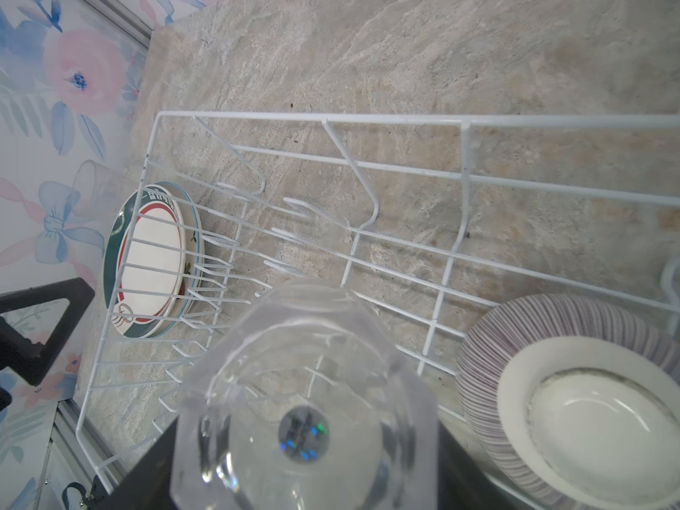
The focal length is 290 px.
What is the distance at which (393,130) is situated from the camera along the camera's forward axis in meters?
0.285

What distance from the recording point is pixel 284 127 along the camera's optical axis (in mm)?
345

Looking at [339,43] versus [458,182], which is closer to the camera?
[458,182]

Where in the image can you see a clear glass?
(305, 398)

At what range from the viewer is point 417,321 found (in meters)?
0.251

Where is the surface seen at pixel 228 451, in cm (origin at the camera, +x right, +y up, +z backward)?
(-3.1, -5.2, -7.6)

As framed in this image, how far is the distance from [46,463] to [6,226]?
45.1 centimetres

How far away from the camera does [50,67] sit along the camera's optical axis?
43.5 centimetres

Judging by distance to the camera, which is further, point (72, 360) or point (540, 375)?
point (72, 360)

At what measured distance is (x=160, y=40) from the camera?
511mm

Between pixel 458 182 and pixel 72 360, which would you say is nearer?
pixel 458 182

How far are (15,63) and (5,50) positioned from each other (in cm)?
1.8

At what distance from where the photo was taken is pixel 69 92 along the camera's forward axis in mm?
463

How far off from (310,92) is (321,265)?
0.194 m

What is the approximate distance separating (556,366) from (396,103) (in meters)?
0.238

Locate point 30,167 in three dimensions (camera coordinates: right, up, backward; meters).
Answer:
(-0.535, 0.144, -0.428)

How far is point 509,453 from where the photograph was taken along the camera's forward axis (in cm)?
16.3

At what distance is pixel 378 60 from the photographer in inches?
11.88
